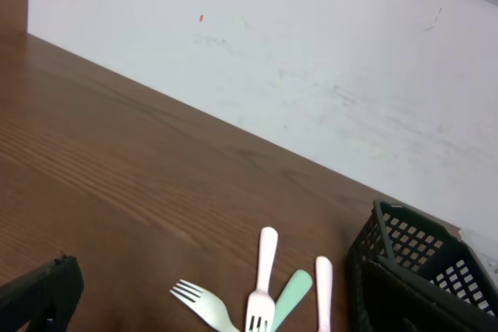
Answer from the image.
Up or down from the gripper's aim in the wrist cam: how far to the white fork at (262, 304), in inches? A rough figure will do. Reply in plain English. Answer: Seen from the wrist camera, the white fork at (262, 304) sits off the gripper axis vertically, at 7 inches down.
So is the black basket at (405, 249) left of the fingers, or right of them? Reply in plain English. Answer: To line up with the black basket, the gripper must shift right.
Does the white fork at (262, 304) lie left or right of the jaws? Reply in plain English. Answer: Measured against the claw, the white fork at (262, 304) lies right.
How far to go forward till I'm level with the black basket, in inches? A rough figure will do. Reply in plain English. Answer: Projected onto the approach axis, the distance from the fingertips to the black basket comes to 9 inches.
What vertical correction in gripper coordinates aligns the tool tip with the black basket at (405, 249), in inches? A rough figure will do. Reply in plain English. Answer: The up/down move of the end effector in its own frame that lines it up with the black basket at (405, 249) is 8 inches down.
